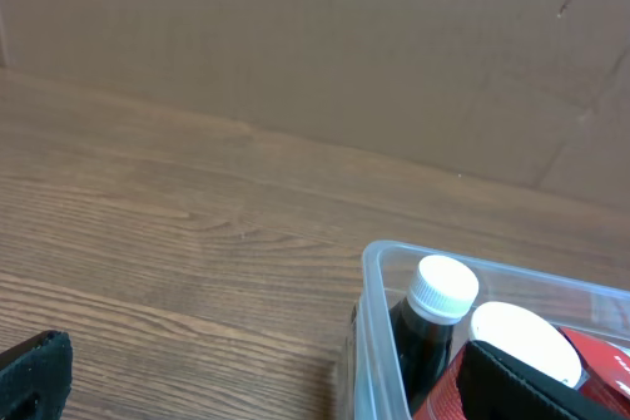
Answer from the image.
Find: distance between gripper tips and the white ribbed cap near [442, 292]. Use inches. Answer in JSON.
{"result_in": 5.0}
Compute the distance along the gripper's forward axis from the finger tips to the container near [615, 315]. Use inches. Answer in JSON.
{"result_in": 4.9}
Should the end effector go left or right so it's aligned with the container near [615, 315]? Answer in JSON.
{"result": "right"}
